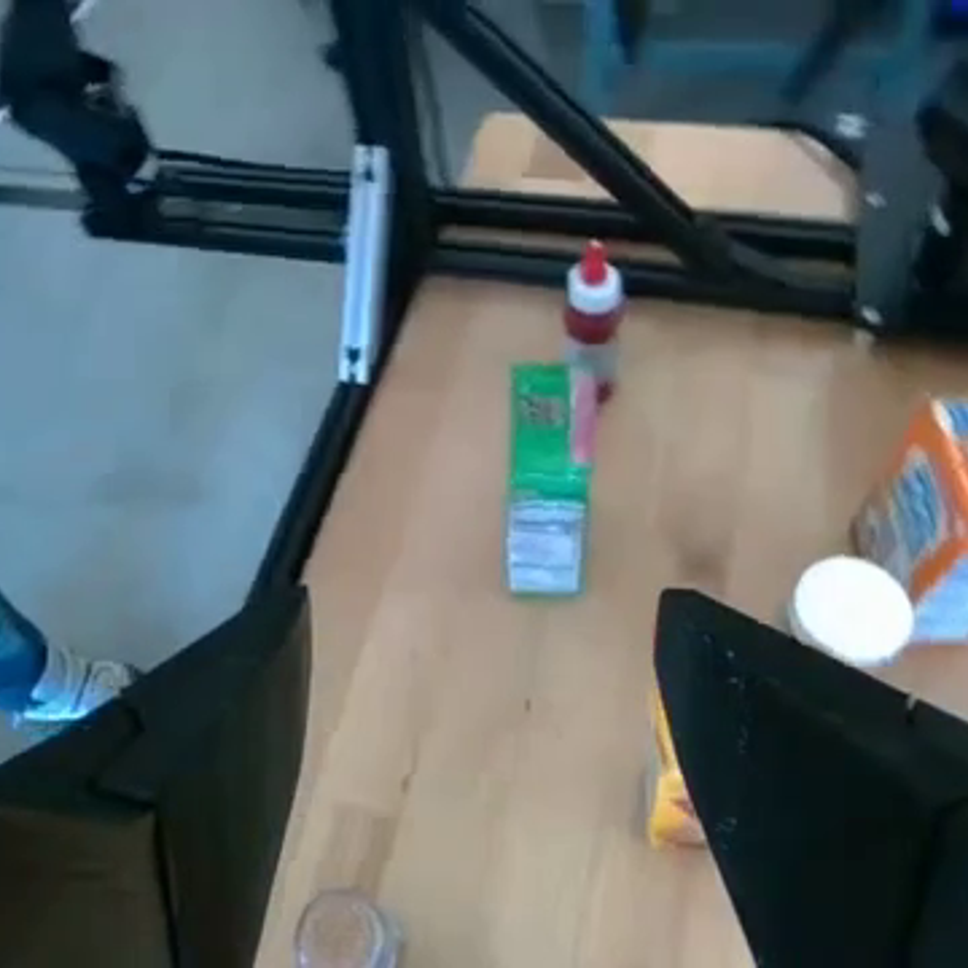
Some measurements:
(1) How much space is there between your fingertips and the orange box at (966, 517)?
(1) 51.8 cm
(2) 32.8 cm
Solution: 2
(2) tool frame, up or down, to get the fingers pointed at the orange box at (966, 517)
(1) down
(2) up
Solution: 1
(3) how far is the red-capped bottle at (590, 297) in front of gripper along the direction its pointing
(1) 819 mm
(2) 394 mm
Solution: 2
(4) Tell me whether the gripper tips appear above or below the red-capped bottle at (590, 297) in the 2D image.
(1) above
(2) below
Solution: 2
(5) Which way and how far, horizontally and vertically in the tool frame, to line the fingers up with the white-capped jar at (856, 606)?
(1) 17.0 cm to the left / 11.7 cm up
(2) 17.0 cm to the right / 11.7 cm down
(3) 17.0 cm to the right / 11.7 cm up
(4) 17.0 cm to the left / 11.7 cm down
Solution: 2
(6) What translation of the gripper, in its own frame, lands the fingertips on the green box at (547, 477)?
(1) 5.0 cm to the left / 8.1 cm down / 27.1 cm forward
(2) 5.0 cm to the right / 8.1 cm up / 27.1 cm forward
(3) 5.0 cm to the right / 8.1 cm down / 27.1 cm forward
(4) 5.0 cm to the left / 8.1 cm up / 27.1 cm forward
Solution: 3
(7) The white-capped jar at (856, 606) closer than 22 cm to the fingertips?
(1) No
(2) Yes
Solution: 1
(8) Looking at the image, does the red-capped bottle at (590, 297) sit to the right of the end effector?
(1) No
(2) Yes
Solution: 2
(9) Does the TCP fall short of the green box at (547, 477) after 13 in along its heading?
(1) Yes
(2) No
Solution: 2
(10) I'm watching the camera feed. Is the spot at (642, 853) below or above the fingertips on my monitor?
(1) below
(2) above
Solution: 1
